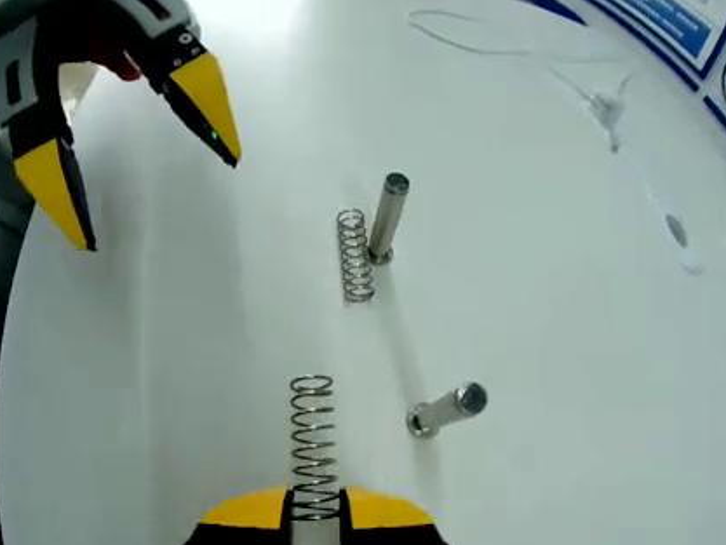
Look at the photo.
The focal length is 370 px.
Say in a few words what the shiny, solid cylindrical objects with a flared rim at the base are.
Metal pins

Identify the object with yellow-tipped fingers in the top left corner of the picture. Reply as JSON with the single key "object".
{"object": "robot gripper"}

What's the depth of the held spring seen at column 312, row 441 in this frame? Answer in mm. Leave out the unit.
151

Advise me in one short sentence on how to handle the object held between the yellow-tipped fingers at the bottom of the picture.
Grip it gently near one end so the coils don't get bent or squashed.

